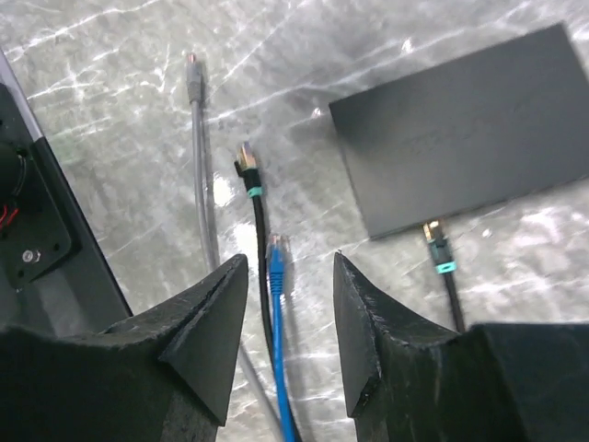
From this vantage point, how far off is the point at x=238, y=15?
31.0 centimeters

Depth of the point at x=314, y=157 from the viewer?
27.7 centimeters

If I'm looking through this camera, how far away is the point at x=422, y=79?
24.2 centimeters

